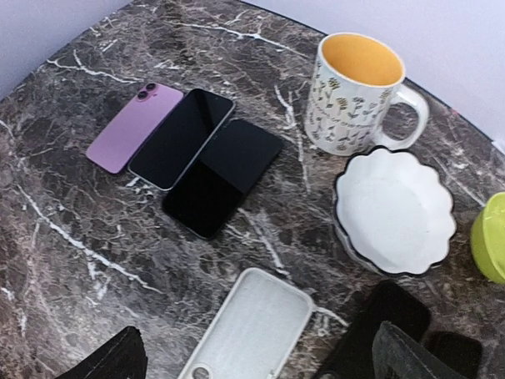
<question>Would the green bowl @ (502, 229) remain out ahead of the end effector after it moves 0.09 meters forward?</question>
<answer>Yes</answer>
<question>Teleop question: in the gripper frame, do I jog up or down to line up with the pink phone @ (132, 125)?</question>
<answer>Go up.</answer>
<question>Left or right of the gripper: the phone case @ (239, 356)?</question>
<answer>I'm going with left.</answer>
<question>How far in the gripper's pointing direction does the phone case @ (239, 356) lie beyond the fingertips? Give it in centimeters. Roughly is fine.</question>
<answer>The phone case @ (239, 356) is 9 centimeters ahead.</answer>
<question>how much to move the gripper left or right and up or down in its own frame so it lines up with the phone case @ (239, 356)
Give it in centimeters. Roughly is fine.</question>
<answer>Move the gripper 2 centimeters left and 14 centimeters down.</answer>
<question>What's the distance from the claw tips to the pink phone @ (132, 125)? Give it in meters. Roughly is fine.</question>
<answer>0.33 meters in a straight line.</answer>
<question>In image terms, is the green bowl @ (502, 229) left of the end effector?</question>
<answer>No</answer>
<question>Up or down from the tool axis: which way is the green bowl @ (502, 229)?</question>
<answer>It's down in the gripper's frame.</answer>
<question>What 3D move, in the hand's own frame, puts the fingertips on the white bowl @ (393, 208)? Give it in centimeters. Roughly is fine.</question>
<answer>In the end effector's own frame, reaching the white bowl @ (393, 208) takes a move of 15 centimeters right, 5 centimeters down and 20 centimeters forward.</answer>
